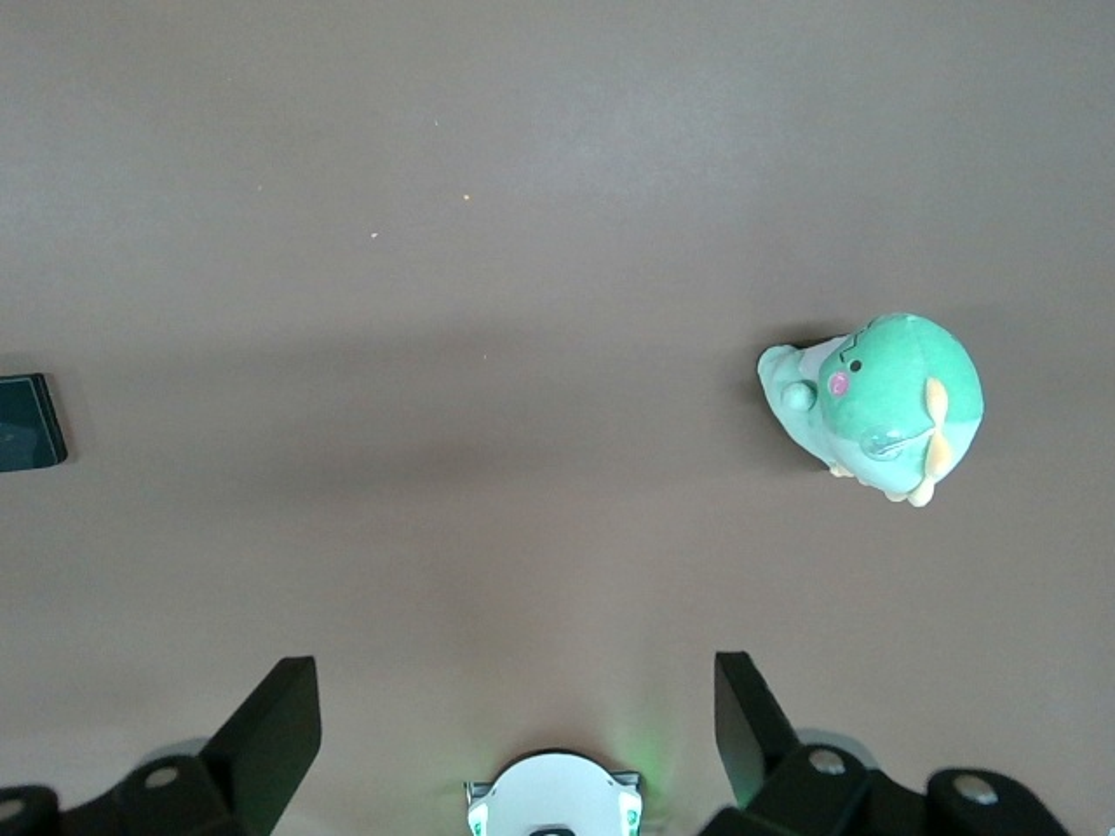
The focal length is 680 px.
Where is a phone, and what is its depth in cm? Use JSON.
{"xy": [30, 425], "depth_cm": 58.1}
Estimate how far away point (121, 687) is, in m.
0.678
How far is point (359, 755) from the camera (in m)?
0.709
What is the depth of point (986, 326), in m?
0.597
